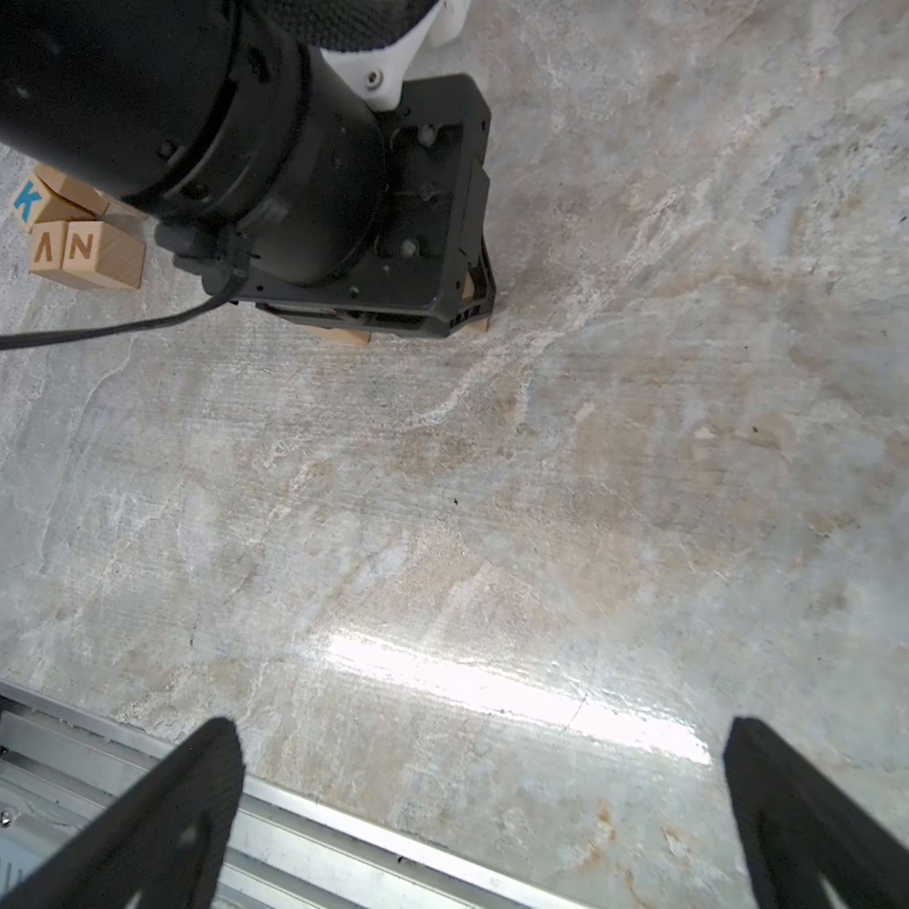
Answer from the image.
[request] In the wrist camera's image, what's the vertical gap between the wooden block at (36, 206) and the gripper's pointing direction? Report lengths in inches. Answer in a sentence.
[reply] On the wrist cam picture, the wooden block at (36, 206) is away from where the fingers aim, vertically, by 3.0 inches up.
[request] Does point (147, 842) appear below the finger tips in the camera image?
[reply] Yes.
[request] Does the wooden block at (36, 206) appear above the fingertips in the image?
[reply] Yes.
